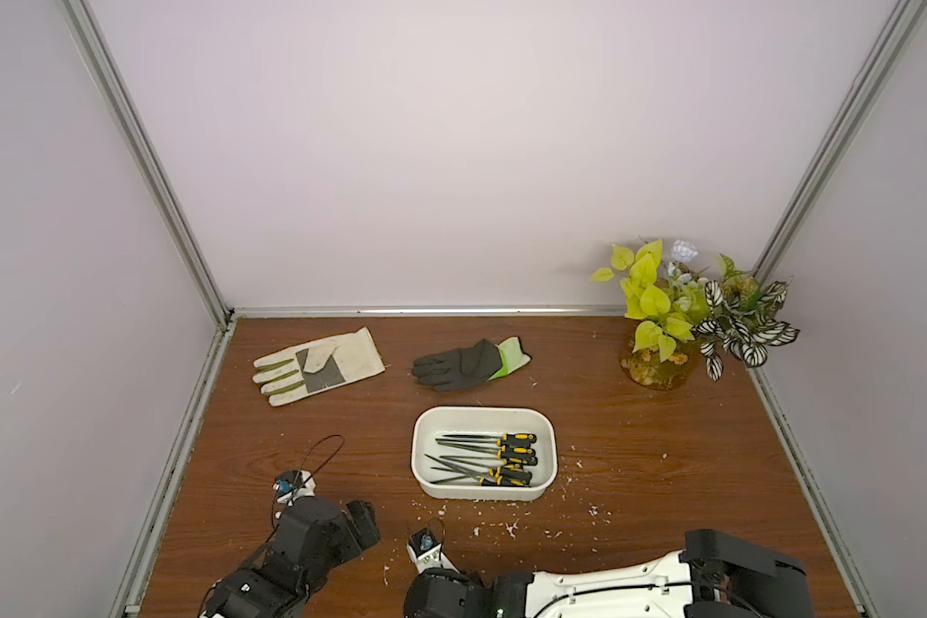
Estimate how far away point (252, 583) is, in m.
0.60
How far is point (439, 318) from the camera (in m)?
1.24
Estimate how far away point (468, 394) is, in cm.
110.3
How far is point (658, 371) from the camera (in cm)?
110.0
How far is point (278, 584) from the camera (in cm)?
62.5
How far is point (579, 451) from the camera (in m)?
1.01
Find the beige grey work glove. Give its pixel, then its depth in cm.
(286, 375), 112.5 cm
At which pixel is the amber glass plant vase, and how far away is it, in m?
(644, 367), 1.097 m
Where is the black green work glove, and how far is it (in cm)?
(470, 366), 112.7 cm
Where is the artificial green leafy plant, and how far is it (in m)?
(664, 313), 0.941 m
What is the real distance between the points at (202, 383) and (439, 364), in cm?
52.3
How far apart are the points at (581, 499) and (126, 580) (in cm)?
79.1
